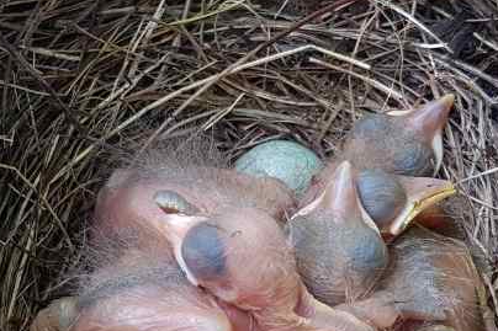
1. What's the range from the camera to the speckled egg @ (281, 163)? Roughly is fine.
33 centimeters.
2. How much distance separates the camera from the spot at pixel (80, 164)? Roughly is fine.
33 centimeters.
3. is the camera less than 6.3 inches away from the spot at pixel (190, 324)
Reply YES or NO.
NO.
